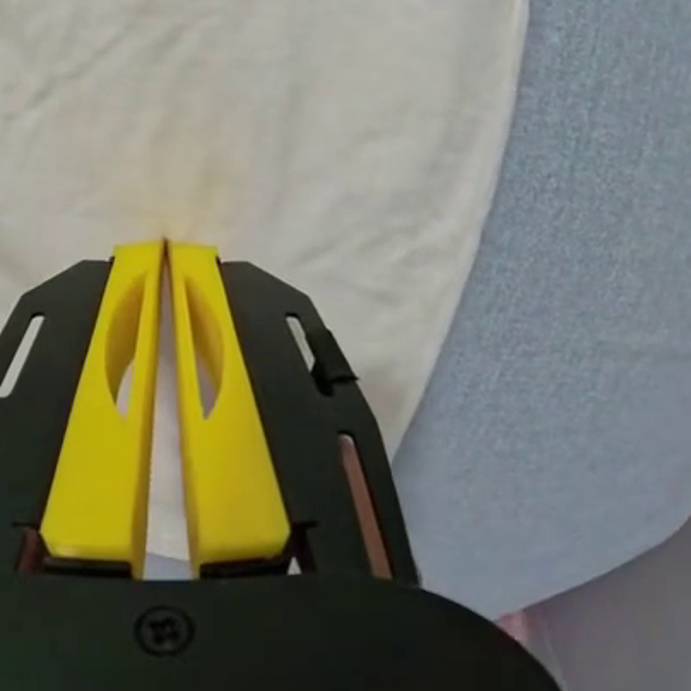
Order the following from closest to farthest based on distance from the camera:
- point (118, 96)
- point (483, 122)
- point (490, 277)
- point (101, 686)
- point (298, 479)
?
1. point (101, 686)
2. point (298, 479)
3. point (118, 96)
4. point (483, 122)
5. point (490, 277)

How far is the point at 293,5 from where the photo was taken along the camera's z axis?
0.14 m

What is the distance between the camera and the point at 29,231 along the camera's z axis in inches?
6.16

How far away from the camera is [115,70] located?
0.14 meters

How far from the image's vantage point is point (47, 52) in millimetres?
125

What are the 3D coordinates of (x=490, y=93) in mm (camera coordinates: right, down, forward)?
(61, -91, 168)

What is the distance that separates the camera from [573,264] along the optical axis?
21.9cm

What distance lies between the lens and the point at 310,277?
0.19 m

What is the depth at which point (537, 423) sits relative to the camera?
269mm

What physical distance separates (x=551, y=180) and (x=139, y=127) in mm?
171

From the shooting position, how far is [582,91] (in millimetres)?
178

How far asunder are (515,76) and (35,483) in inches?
7.88

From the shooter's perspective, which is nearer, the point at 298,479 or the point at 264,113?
the point at 298,479

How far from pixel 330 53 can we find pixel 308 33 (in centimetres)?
1.1

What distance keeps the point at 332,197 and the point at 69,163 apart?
102 mm

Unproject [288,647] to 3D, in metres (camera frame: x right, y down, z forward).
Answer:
(-0.004, 0.035, 0.050)

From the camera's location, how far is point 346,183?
0.574ft

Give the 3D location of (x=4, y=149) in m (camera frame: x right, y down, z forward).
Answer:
(-0.127, -0.074, 0.138)

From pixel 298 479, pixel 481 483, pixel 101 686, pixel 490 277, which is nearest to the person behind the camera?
pixel 101 686

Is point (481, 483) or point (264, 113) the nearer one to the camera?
point (264, 113)

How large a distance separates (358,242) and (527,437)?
0.526 ft

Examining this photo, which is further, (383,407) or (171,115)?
(383,407)

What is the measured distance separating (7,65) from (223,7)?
85 mm
